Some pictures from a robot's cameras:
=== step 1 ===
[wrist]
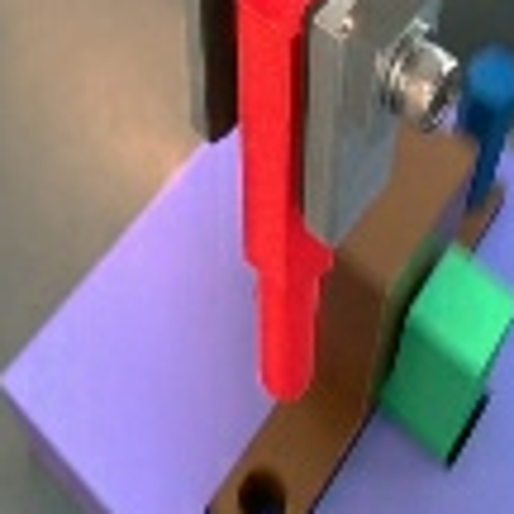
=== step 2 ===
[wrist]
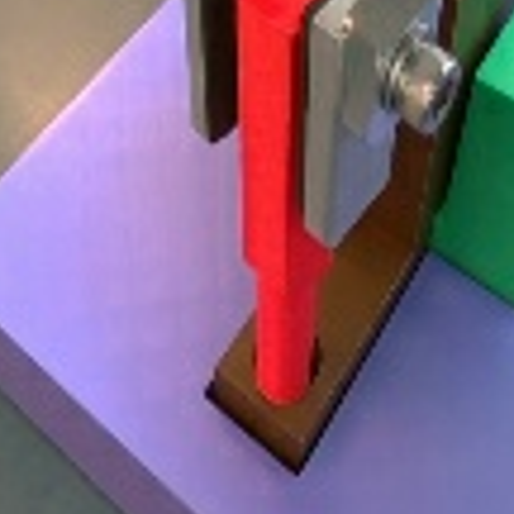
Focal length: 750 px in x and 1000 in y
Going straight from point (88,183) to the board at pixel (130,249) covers 2.8cm.
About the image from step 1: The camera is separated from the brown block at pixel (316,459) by 29.0cm.
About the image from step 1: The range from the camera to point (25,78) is 47.0cm.
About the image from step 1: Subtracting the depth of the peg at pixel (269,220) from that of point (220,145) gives 21.6cm.
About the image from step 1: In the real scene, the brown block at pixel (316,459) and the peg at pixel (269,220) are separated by 14.8cm, point to point.
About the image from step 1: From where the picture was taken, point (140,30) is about 49.0cm away.
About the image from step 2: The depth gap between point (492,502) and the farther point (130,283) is 3.5cm.
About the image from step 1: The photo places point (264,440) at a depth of 29.4cm.
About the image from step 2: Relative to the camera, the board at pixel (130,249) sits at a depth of 24.1cm.
